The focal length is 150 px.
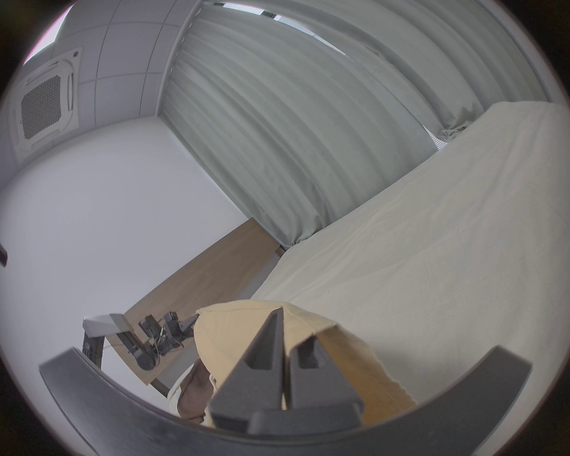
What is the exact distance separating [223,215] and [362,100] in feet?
4.575

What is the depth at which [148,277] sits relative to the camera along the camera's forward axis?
31.47 inches

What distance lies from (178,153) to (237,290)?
157.5 cm

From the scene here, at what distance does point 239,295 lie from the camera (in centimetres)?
104.8

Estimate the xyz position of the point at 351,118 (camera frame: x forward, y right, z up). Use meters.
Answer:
(0.735, 0.393, 0.643)

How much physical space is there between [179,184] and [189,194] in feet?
0.501

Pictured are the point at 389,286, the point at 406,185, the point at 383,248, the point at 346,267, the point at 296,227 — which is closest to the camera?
the point at 389,286

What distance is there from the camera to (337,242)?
0.747m

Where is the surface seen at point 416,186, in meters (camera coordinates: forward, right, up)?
(0.526, 0.569, 0.183)

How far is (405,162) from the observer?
2.367 feet

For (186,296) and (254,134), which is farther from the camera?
(254,134)

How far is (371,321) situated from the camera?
246mm

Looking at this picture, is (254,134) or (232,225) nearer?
(254,134)

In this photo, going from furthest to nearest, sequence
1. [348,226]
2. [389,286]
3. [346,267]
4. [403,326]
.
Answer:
1. [348,226]
2. [346,267]
3. [389,286]
4. [403,326]

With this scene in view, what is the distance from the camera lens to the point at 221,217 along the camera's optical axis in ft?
4.506

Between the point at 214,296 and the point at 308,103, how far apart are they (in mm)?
1403

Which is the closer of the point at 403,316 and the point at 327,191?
the point at 403,316

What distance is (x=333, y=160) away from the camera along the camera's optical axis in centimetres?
92.6

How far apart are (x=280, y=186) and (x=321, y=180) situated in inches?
13.82

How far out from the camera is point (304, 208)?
119.5cm

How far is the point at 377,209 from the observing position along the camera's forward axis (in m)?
0.694

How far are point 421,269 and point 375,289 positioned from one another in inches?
4.40

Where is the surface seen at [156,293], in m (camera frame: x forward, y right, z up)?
(0.756, -0.809, -0.409)
